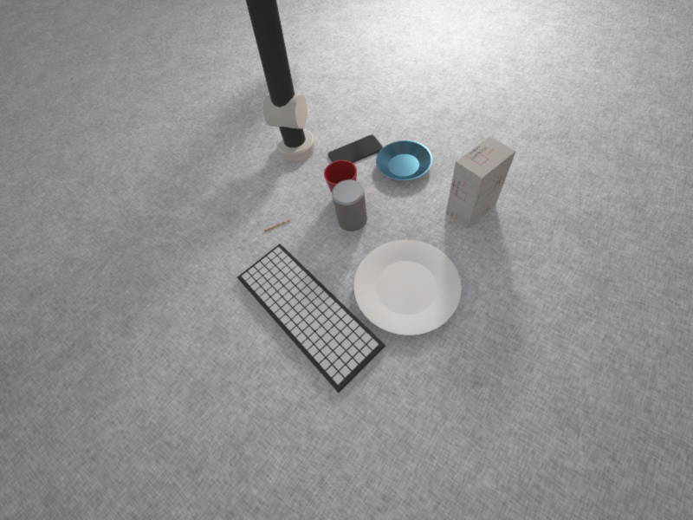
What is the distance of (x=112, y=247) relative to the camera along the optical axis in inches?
37.25

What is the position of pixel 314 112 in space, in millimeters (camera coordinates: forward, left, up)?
(1132, 100, 469)

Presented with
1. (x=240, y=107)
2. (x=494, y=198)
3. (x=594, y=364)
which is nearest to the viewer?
(x=594, y=364)

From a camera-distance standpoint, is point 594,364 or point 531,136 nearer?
point 594,364

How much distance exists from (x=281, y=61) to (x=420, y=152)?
1.358 ft

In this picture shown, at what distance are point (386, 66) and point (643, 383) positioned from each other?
1.121 m

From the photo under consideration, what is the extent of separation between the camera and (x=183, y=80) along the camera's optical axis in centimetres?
131.6

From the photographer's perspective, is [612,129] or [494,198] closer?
[494,198]

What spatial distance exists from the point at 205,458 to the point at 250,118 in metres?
0.964

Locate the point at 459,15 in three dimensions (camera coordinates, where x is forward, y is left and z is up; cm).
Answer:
(131.9, -41.8, 90.6)

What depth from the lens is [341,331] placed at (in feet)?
2.413

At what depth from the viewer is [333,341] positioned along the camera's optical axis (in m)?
0.727

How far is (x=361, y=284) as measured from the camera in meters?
0.788

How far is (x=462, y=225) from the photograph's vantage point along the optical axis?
851mm

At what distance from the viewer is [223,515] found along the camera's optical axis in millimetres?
611

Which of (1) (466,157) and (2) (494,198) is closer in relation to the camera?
(1) (466,157)

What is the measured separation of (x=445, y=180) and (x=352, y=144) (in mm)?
290

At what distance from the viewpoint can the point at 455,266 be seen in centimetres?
77.9

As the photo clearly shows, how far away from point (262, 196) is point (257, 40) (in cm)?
36.5

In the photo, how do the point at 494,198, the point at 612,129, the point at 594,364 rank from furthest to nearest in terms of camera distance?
the point at 612,129 > the point at 494,198 > the point at 594,364

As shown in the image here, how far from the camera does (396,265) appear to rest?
0.813 metres

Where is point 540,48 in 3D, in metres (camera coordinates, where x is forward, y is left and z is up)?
(1.163, -0.634, 0.691)

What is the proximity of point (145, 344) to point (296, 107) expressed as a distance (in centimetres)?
66.4
